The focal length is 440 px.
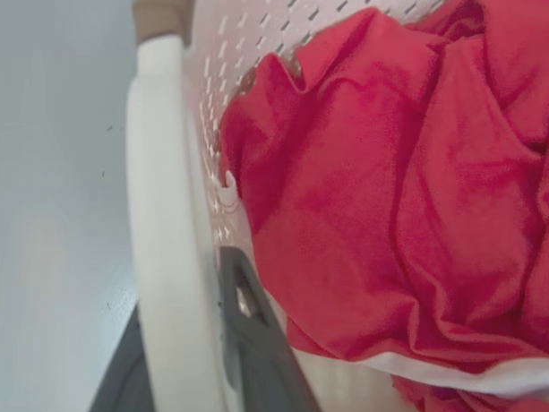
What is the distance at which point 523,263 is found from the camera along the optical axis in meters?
0.175

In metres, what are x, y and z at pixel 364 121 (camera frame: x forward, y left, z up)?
(0.194, -0.038, 0.036)

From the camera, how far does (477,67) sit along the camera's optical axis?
7.06 inches

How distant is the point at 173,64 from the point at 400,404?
206 mm

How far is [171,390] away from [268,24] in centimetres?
14.1

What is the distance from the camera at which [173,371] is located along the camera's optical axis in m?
0.062

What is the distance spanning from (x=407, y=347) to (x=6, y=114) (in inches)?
8.36

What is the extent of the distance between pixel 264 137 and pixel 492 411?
13.3 centimetres

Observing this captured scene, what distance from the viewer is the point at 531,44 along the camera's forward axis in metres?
0.172

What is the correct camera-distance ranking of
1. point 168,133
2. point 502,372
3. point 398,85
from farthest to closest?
point 398,85, point 502,372, point 168,133

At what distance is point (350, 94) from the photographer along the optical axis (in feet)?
0.629

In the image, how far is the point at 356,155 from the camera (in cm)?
19.5

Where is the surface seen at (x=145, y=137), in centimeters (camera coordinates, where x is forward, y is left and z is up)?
(6.6, 2.0, 1.1)

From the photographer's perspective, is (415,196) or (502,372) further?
(415,196)

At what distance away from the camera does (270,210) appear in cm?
19.9

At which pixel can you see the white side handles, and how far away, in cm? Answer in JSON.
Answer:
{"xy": [163, 181], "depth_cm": 6.5}

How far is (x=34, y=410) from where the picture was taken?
8.06 inches

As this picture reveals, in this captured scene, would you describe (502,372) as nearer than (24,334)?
Yes
